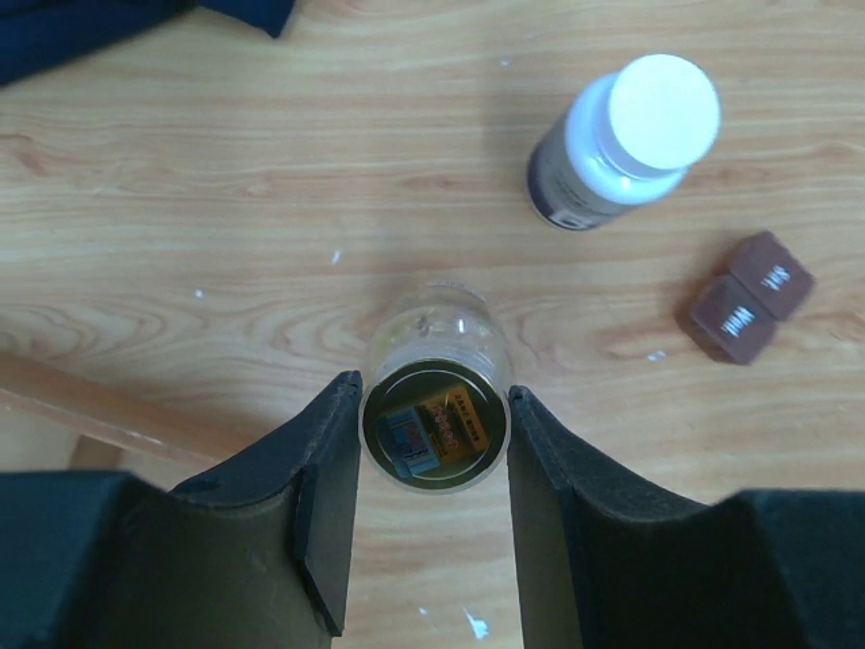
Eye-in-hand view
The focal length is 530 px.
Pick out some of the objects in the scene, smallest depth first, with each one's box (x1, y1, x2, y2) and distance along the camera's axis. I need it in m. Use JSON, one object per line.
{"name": "white pill bottle", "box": [527, 54, 720, 231], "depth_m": 0.173}
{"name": "brown cube", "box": [687, 274, 777, 365], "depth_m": 0.244}
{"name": "brown cube", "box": [728, 231, 815, 320], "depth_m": 0.247}

